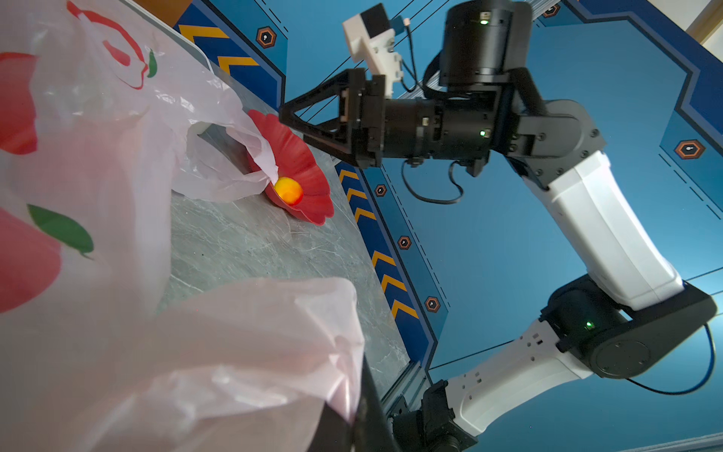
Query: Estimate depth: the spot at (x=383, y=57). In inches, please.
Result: Roughly 10.2 inches.
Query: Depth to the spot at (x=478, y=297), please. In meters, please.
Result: About 0.724 meters from the camera.
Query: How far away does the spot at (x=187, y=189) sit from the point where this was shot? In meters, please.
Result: Its depth is about 0.339 meters.
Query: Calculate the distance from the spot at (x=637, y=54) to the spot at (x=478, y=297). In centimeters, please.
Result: Around 69.4 centimeters, point to point.
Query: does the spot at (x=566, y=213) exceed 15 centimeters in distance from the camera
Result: Yes.
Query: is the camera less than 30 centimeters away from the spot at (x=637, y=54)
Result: No.
